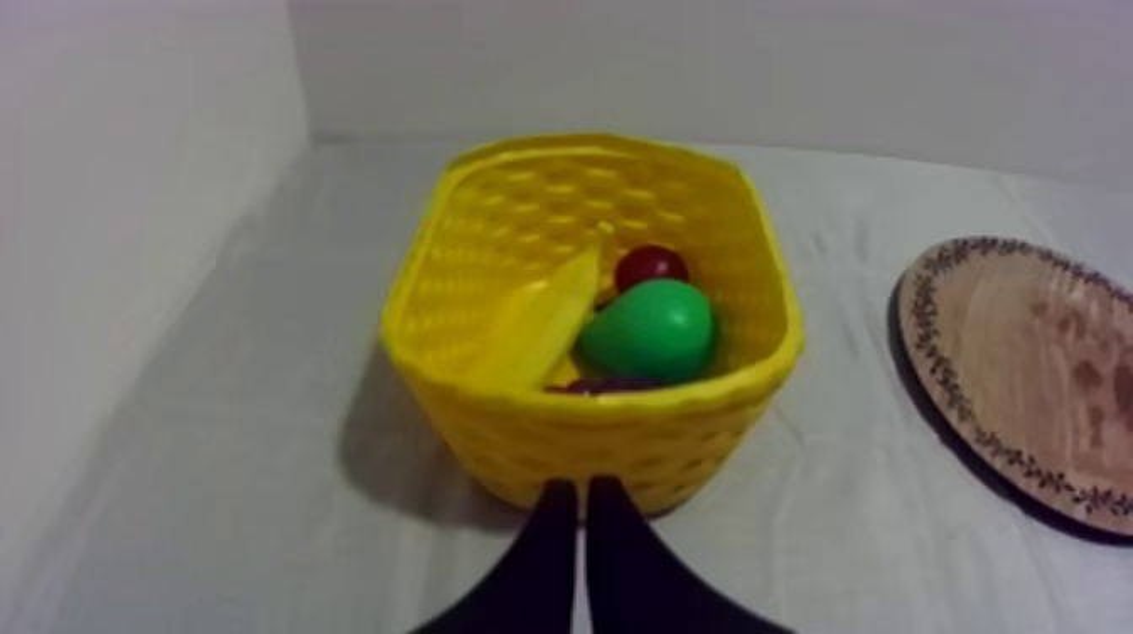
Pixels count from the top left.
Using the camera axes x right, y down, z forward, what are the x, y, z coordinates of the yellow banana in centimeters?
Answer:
[-1.6, 0.1, 37.6]
